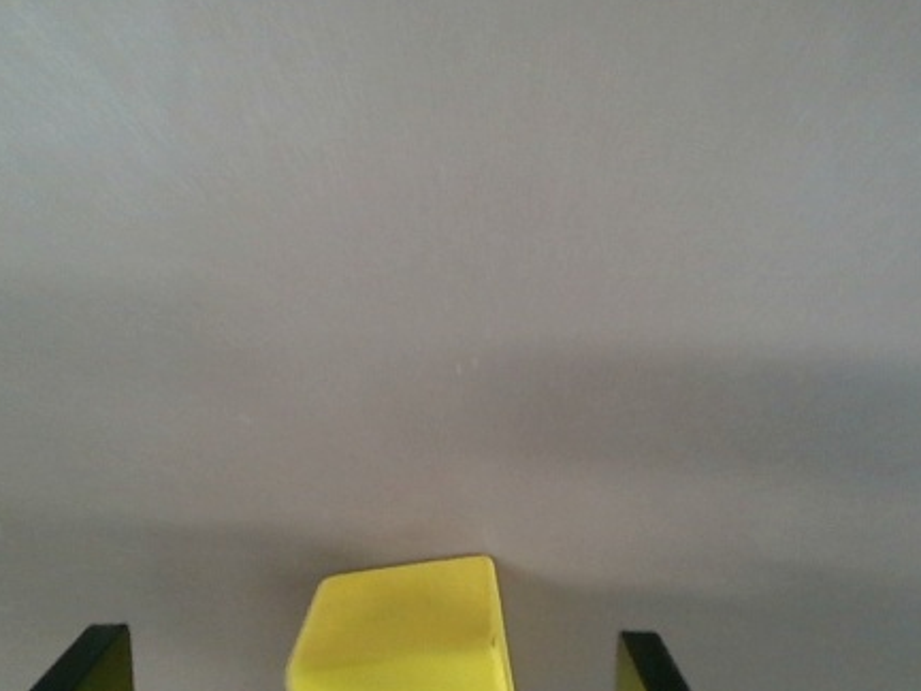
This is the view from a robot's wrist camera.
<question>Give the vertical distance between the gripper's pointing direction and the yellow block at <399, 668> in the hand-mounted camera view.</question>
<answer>0.5 in down in the tool frame.</answer>
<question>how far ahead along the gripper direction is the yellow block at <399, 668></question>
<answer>The yellow block at <399, 668> is 0.8 in ahead.</answer>
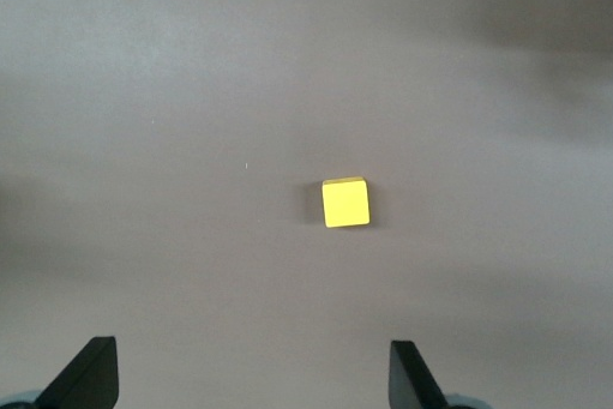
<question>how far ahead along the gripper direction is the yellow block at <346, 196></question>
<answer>The yellow block at <346, 196> is 14.2 in ahead.</answer>
